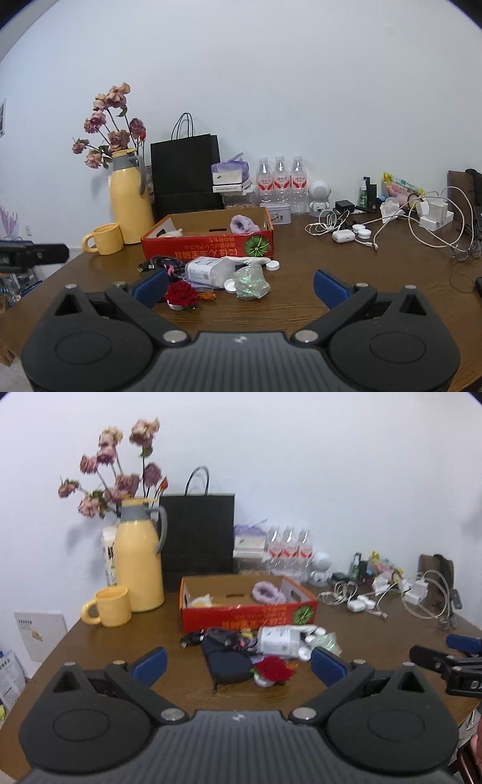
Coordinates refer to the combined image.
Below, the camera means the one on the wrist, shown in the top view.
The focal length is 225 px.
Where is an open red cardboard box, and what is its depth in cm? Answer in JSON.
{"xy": [208, 246], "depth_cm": 51.0}
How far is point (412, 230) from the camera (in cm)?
53.5
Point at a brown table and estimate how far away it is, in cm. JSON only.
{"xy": [334, 264], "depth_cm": 45.4}
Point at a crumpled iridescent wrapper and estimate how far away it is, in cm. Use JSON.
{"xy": [249, 280], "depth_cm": 35.3}
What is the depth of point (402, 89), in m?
0.641
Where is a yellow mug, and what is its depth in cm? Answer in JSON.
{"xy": [105, 239], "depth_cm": 58.5}
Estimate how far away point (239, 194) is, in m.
0.715
